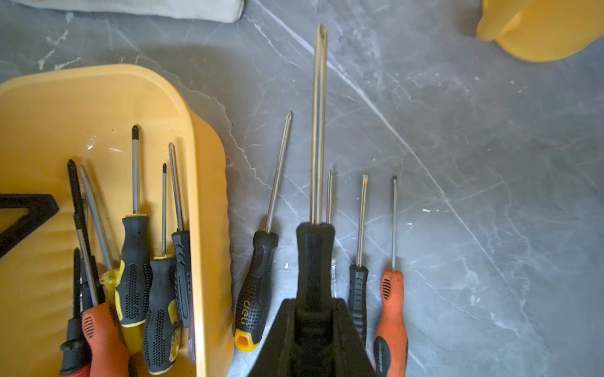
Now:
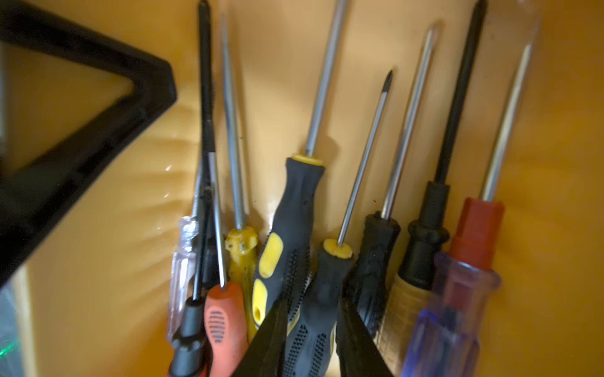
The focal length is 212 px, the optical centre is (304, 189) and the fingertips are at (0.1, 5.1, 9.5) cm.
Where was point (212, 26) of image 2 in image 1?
[77, 171]
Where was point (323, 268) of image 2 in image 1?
[153, 270]
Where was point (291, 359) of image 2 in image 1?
[145, 333]
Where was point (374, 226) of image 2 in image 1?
[173, 236]
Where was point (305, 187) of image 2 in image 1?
[134, 229]
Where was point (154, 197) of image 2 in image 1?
[55, 266]
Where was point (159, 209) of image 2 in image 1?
[60, 273]
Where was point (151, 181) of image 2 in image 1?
[51, 257]
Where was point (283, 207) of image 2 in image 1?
[124, 244]
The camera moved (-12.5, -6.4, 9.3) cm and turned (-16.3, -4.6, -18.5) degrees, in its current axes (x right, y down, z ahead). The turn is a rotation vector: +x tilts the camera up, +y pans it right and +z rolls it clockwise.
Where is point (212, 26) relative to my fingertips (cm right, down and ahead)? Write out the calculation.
Match in image 1: (77, 171)
Lens distortion: small
Corrected for the turn = (77, 171) rotated by (16.3, 4.6, 18.5) degrees = (115, 39)
Disparity in x = 115 - 212 = -97 px
Pixels from centre = 115 - 304 = -189 px
Depth = (focal length * move right - pixels from centre * move ahead) / disparity = (212 * (-12.5) - (-189) * 9.3) / (-97) = (-2650 - (-1757.7)) / (-97) = -892.3 / (-97) = 9.2 cm
Right of the camera ~ -4.0 cm
Down from the camera ~ -6.6 cm
From the fingertips = (right, down, depth) - fingertips = (-4.0, -6.6, 9.2) - (0.1, 5.1, 9.5) = (-4.1, -11.7, -0.3) cm
Is that point where the fingertips would close? no
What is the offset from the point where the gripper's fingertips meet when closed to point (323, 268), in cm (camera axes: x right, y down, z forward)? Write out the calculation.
Match in image 1: (153, 270)
Lens distortion: small
Corrected for the turn = (153, 270) rotated by (16.3, 4.6, 18.5) degrees = (175, 161)
Disparity in x = 175 - 323 = -148 px
Pixels from centre = 175 - 304 = -129 px
Depth = (focal length * move right - pixels from centre * move ahead) / disparity = (212 * (-12.5) - (-129) * 9.3) / (-148) = (-2650 - (-1199.7)) / (-148) = -1450.3 / (-148) = 9.8 cm
Right of the camera ~ 0.9 cm
Down from the camera ~ 3.4 cm
From the fingertips = (right, down, depth) - fingertips = (0.9, 3.4, 9.8) - (0.1, 5.1, 9.5) = (0.8, -1.7, 0.3) cm
Is that point where the fingertips would close? maybe
